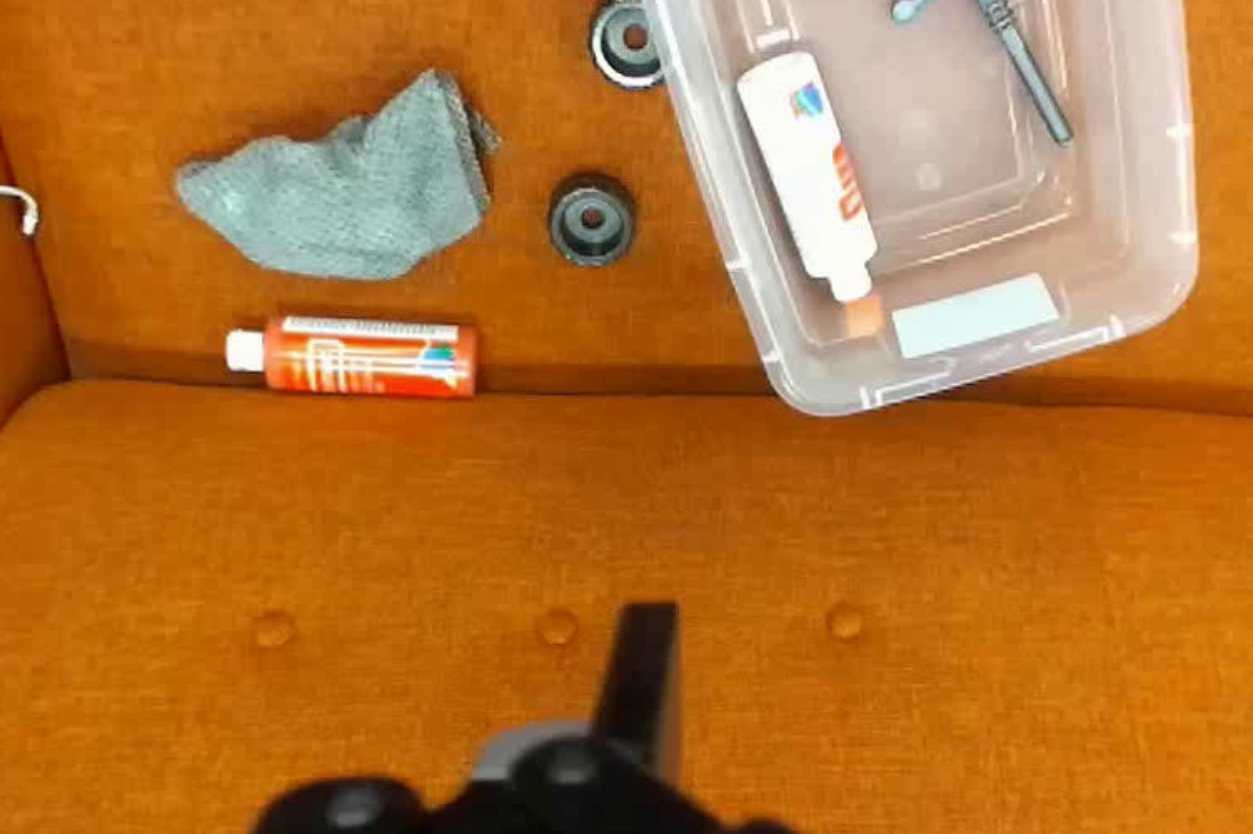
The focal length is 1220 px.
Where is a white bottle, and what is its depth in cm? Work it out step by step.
Location: (781, 85)
Endpoints: (771, 60), (859, 300)
Size in the image = sqrt((859 - 771)^2 + (300 - 60)^2) = 256 px
Actual size ≈ 16.9 cm
Distance = focal length * actual size / size in the image = 1220 * 16.9 / 256 = 80.5 cm
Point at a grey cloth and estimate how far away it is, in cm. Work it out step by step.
Location: (344, 207)
Endpoints: (325, 138), (380, 279)
Size in the image = sqrt((380 - 325)^2 + (279 - 138)^2) = 151 px
Actual size ≈ 9.7 cm
Distance = focal length * actual size / size in the image = 1220 * 9.7 / 151 = 78.4 cm
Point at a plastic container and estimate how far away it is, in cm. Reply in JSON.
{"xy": [1040, 232], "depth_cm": 85.6}
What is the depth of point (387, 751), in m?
0.65
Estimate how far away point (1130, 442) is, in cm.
90.2
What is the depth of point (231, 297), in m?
0.83
